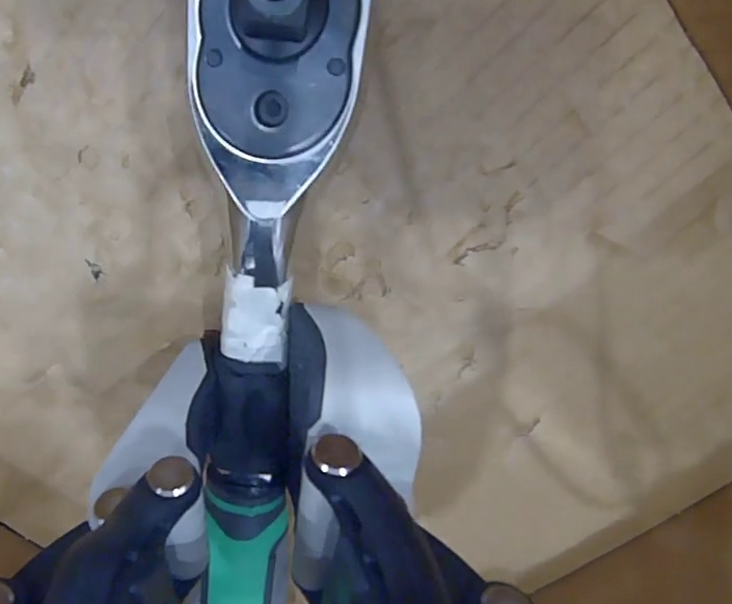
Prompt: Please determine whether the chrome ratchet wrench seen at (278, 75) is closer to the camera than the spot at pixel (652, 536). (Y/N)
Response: Y.

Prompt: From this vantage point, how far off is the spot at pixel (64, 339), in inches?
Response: 4.3 in, roughly.

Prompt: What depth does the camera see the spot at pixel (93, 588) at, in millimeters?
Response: 60 mm.

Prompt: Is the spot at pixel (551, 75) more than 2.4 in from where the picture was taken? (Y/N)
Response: Y.

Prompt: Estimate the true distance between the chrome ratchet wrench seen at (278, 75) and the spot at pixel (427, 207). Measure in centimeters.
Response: 4.3 cm

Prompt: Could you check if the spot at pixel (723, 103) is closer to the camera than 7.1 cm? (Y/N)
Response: N.

